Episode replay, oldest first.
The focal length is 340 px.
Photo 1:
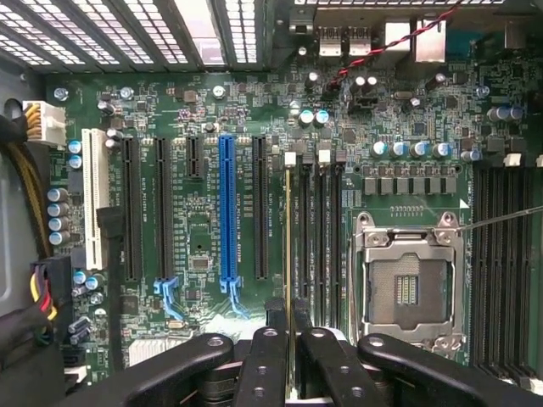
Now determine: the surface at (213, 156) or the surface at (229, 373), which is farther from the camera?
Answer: Probably the surface at (213, 156).
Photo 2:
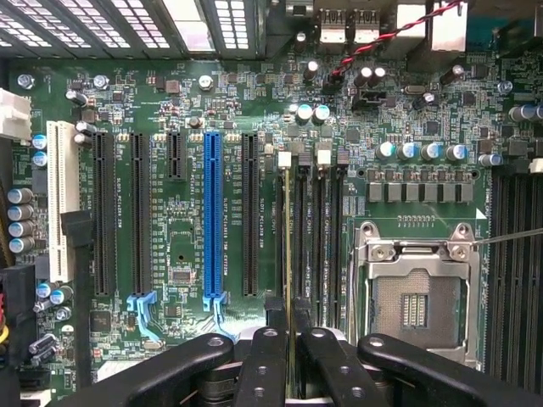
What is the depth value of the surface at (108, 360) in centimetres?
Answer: It's 19.3 cm away.
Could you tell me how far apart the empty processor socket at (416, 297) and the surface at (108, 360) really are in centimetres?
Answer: 18.3 cm
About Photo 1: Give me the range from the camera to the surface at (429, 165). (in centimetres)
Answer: I'd estimate 21.6 cm.
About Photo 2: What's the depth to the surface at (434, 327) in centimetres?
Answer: I'd say 19.3 cm.
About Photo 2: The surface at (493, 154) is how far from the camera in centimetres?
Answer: I'd say 18.4 cm.
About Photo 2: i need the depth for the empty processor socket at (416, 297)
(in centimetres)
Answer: Around 19.2 cm.
